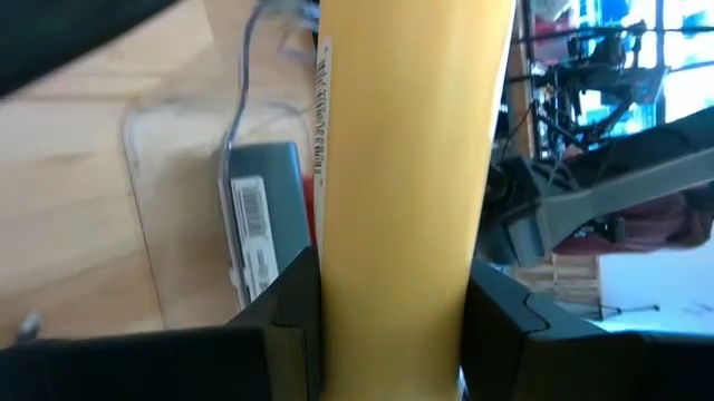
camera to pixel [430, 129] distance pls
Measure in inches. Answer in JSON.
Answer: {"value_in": 2.6}
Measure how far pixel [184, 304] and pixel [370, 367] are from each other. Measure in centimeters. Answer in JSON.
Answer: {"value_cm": 16.7}
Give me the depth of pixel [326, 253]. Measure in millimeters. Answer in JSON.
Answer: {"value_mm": 79}
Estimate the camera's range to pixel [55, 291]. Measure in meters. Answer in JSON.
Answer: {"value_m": 0.157}
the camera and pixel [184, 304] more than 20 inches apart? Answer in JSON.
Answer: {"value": false}
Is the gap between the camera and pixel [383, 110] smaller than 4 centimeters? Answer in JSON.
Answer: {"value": false}
